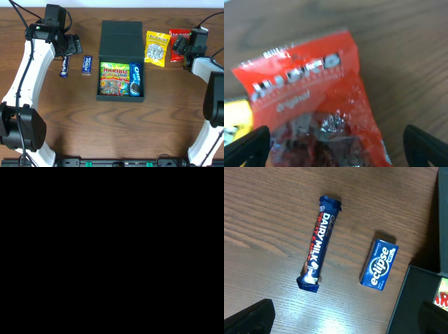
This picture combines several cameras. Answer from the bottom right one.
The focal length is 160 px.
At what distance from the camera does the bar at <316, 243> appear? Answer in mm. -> 229 mm
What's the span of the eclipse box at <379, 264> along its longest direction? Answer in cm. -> 7.6 cm
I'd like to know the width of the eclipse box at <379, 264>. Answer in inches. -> 1.6 in
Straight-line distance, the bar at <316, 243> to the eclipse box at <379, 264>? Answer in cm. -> 10.1 cm
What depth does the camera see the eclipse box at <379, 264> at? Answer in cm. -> 24.4 cm
